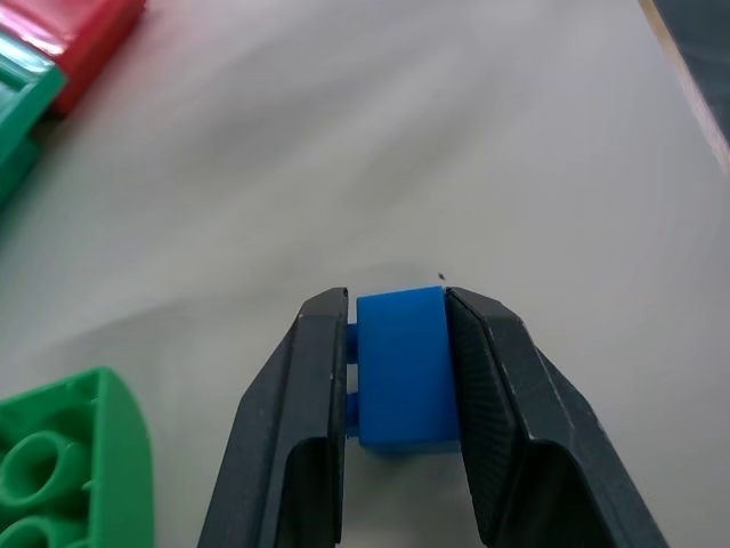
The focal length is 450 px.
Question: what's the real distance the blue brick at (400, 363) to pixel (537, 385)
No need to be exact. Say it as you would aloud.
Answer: One inch

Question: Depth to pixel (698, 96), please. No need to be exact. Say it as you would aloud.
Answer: Six inches

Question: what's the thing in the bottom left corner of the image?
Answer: It's a green plastic toy building brick, with hollow round tubes visible on it.

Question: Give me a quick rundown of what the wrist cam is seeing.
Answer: Two dark gripper fingers are holding a small blue toy brick over a pale grey-white surface. There are green pieces at the lower left and upper left, plus a shiny red one in the upper left corner. The edge of the surface shows at the upper right.

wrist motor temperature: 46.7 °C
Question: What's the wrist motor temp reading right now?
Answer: 46.7 °C

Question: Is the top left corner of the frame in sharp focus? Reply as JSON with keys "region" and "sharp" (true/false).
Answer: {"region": "top left corner", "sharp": false}

